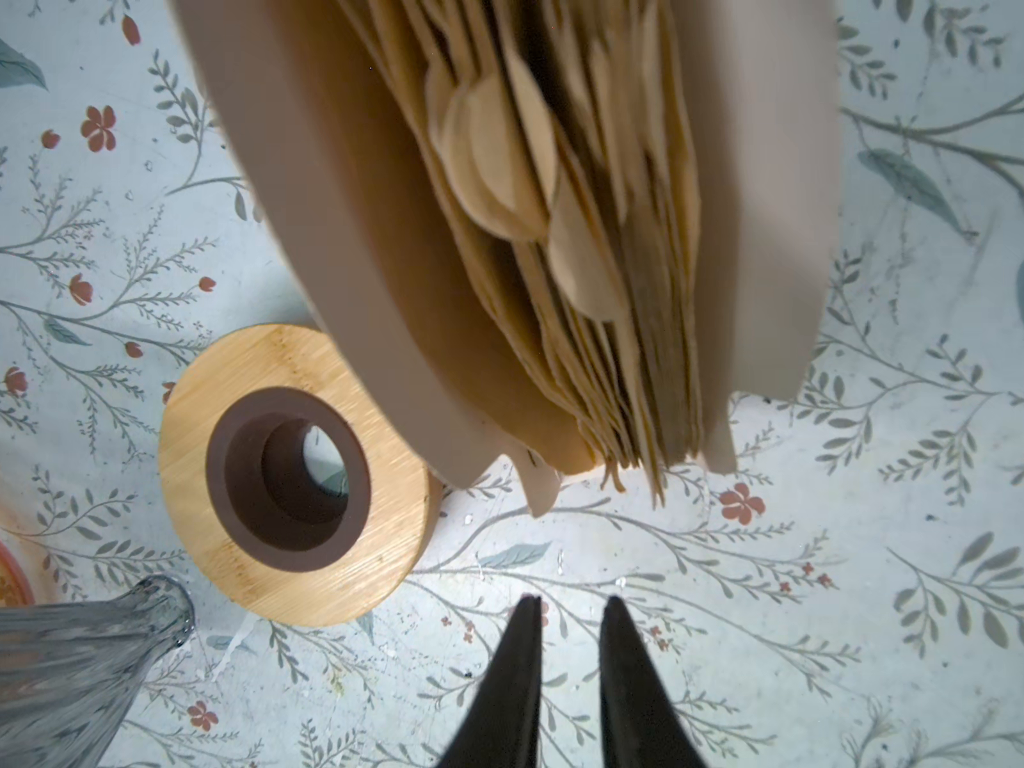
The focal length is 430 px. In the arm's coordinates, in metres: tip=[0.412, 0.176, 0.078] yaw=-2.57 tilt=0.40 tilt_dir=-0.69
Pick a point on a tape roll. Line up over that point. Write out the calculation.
Tape roll: at (305, 553)
Where the gripper would land: (590, 502)
Error right in the picture: about -0.095 m
Error up in the picture: about -0.011 m
Picture right, in the arm's axes = (cos(yaw), sin(yaw)) = (cos(-2.57), sin(-2.57)) = (-0.841, -0.541)
Picture up, in the arm's axes = (-sin(yaw), cos(yaw)) = (0.541, -0.841)
Move = error right * picture right + error up * picture up = -0.095 * (-0.841, -0.541) + (-0.011) * (0.541, -0.841) = (0.074, 0.061) m
Target = tip + move = (0.412, 0.176) + (0.074, 0.061) = (0.486, 0.237) m
Distance to move = sqrt(0.074^2 + 0.061^2) = 0.096 m
Lined up to begin with (within 0.02 m)? 0.096 >= 0.02, so no
